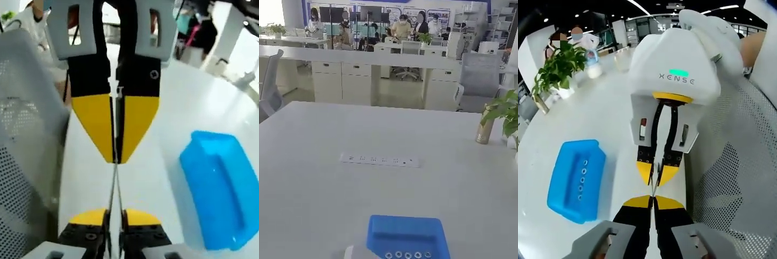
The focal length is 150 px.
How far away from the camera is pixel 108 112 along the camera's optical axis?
0.086 meters

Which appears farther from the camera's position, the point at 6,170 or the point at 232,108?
the point at 232,108

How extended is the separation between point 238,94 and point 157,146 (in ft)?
2.942

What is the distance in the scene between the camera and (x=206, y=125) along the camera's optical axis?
33.2 centimetres

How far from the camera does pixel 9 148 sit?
0.123 metres

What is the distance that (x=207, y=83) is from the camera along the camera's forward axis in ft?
1.983

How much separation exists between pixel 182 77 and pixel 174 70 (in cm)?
5.8

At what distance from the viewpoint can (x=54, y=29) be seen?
0.210 ft

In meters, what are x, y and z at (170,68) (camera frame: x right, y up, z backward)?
(0.180, 0.258, -0.575)

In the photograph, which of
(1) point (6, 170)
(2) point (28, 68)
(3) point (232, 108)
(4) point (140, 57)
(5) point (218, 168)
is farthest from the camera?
(3) point (232, 108)

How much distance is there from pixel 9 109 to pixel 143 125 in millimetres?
150

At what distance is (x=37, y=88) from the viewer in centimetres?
17.0

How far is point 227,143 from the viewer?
23.9cm

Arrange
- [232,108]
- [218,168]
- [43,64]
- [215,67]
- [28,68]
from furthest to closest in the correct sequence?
1. [215,67]
2. [232,108]
3. [218,168]
4. [43,64]
5. [28,68]

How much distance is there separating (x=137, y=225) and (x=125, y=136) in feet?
0.190

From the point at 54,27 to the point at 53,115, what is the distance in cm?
16.4

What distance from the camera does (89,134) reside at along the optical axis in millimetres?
89

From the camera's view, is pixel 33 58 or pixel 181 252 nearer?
pixel 181 252

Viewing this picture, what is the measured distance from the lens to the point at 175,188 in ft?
0.617

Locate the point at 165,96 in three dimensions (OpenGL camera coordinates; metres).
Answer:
(0.092, 0.084, -0.364)

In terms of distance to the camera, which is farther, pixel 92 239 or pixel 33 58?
pixel 33 58

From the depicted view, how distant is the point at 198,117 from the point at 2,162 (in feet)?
1.288

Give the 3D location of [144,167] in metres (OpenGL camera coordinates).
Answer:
(0.021, -0.051, -0.200)
